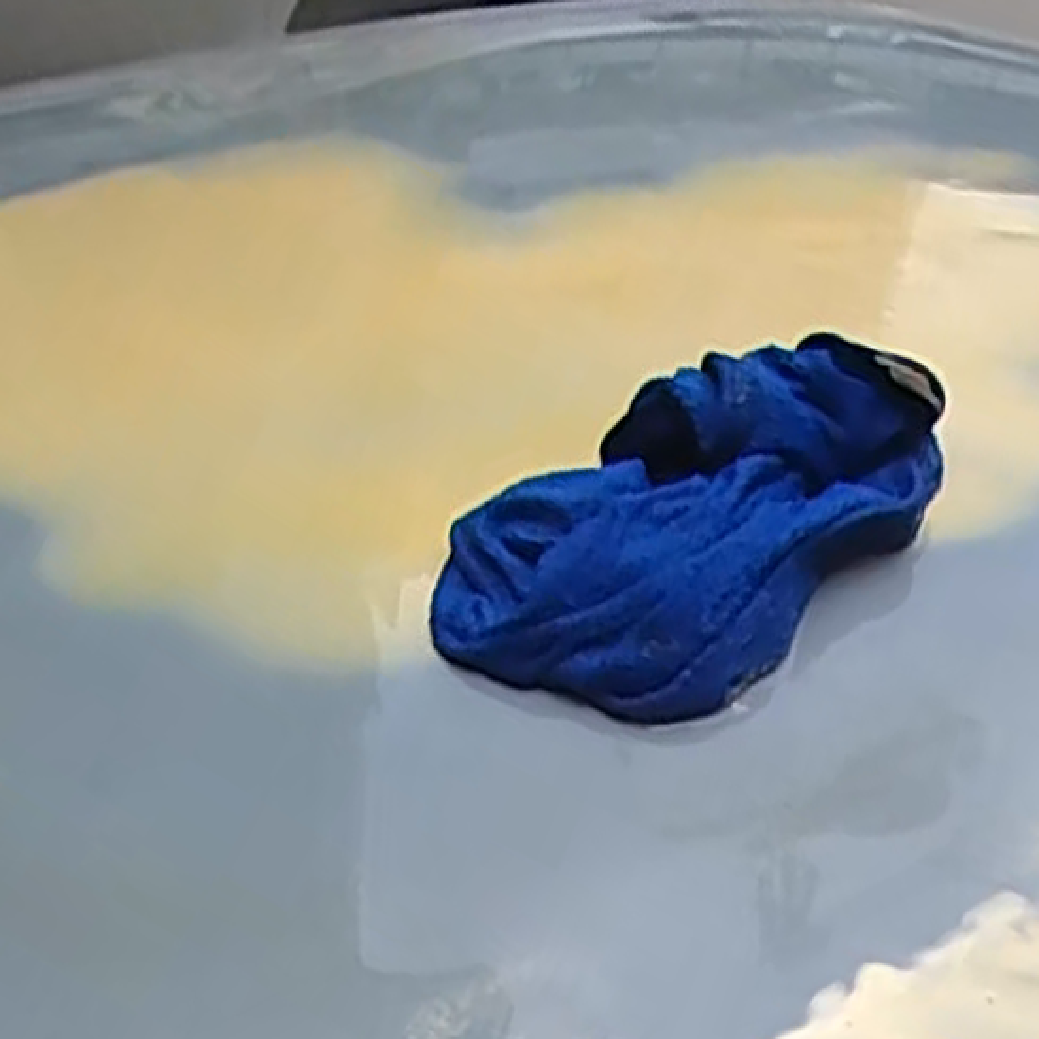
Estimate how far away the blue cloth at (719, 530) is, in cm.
50.8
